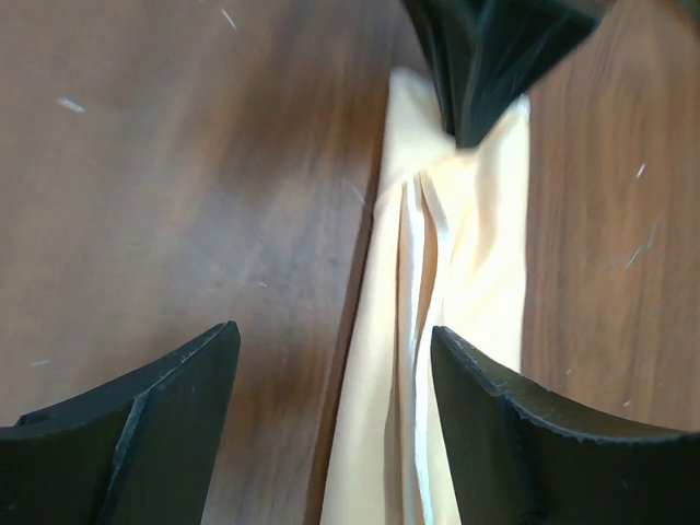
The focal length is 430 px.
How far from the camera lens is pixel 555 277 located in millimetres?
251

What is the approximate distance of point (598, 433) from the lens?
0.203 ft

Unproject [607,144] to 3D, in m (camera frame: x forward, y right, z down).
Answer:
(0.277, 0.164, -0.079)

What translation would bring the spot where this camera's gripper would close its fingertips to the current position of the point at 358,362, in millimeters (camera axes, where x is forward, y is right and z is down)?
(43, 9, 19)

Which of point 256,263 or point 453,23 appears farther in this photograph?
point 256,263

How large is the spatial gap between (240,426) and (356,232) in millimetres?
106

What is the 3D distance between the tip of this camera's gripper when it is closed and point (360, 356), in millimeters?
46

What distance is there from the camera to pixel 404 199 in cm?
21.0

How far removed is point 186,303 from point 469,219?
5.64 inches

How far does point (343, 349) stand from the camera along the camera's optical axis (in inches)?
8.17

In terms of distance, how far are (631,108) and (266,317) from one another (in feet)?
0.916

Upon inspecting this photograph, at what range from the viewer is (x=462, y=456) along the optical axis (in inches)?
4.37

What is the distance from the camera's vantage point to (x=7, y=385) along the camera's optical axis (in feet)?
0.547

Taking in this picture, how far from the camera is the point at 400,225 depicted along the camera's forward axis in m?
0.209

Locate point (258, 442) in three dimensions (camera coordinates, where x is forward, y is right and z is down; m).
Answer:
(0.191, -0.044, 0.080)

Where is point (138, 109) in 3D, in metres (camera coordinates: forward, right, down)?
(0.194, -0.101, -0.072)

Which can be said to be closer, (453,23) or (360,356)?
(453,23)

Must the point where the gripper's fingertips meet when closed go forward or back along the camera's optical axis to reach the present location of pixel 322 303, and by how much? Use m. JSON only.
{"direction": "forward", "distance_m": 0.060}

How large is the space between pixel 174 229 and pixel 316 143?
81mm

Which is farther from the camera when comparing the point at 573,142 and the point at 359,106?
the point at 573,142

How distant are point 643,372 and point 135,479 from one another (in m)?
0.286

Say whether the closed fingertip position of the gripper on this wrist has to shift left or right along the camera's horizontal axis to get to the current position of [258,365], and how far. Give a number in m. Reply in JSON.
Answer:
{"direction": "left", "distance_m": 0.037}

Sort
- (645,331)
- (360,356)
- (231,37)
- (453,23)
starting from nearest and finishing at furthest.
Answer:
(453,23) < (360,356) < (231,37) < (645,331)

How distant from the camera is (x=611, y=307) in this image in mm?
260

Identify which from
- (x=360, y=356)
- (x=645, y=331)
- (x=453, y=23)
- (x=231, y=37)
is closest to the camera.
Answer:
(x=453, y=23)

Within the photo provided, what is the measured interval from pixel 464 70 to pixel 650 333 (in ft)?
0.687

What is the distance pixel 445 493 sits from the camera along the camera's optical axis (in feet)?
0.668
